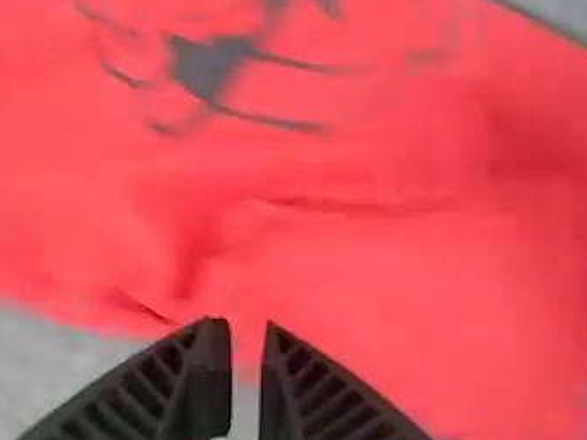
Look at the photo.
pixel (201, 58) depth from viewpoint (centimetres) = 25.7
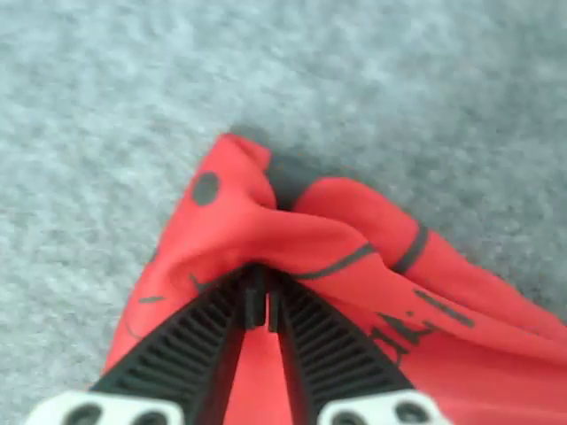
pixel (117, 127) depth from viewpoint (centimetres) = 11.5
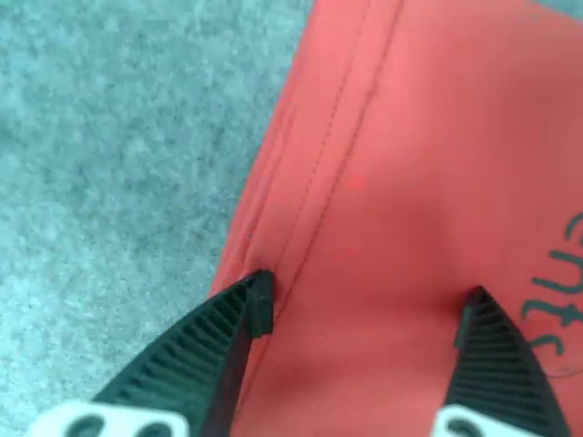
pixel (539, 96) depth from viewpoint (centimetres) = 10.1
